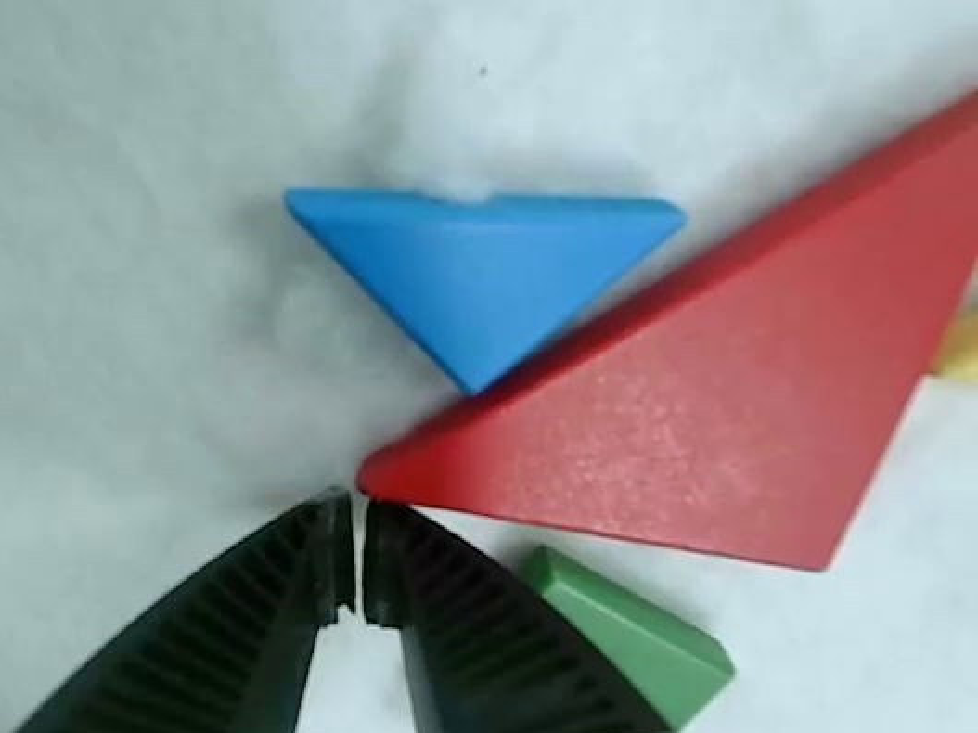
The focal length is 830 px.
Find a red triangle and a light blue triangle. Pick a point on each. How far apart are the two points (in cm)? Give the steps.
Red triangle: pixel (717, 416), depth: about 11.1 cm
Light blue triangle: pixel (487, 270), depth: about 10.1 cm
Gap across the image: about 3.6 cm
Depth gap = 11.1 - 10.1 = 1.0 cm
Distance = sqrt(gap across the image^2 + depth gap^2) = sqrt(3.6^2 + 1.0^2) = 3.7 cm
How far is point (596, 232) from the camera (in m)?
0.101
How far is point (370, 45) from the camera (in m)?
0.100
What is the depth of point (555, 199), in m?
0.104
